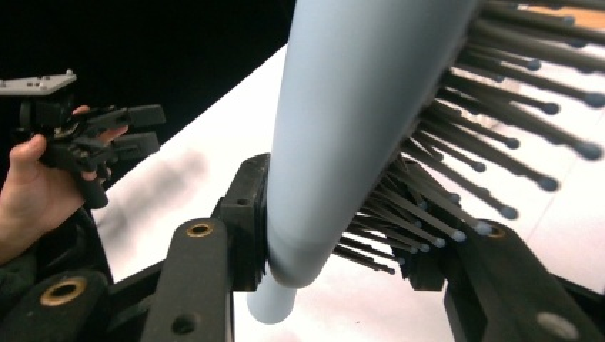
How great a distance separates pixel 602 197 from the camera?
196 mm

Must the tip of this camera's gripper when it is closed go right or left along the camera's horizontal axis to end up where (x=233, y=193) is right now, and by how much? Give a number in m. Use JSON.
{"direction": "left", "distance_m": 0.027}

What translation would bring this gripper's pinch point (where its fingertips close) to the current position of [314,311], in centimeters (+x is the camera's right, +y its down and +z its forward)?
(0.0, 9.4, 10.9)

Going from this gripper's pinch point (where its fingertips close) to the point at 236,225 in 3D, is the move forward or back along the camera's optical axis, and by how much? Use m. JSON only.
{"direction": "back", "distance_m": 0.035}

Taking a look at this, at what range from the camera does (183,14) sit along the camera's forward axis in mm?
1036

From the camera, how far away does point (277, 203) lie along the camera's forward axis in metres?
0.070

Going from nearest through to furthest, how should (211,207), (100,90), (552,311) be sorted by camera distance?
(552,311) → (211,207) → (100,90)

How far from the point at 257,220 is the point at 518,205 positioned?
21.0 centimetres

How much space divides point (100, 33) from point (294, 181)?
1148 mm

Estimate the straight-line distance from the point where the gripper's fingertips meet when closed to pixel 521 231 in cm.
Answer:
16.5

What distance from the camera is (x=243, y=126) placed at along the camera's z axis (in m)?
0.464

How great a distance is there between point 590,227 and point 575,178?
3.9cm

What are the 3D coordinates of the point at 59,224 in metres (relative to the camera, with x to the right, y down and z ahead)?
(-0.287, 0.064, 0.364)

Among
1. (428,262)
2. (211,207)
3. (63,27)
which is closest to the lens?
(428,262)

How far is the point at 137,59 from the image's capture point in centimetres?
101.1

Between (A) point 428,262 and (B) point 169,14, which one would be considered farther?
(B) point 169,14

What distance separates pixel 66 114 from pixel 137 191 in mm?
152

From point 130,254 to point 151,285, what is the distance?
1.128 feet

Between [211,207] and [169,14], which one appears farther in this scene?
[169,14]

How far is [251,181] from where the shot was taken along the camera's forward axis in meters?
0.088

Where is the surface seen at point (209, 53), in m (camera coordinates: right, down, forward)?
(-0.339, -0.429, 1.129)

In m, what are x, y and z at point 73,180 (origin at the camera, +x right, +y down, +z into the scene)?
(-0.268, 0.011, 0.362)

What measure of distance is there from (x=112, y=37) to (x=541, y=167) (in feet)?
3.723

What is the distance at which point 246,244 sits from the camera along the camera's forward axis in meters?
0.078

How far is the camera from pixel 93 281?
0.058 meters

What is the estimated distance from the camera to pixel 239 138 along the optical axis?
0.442 metres

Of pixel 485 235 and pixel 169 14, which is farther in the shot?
pixel 169 14
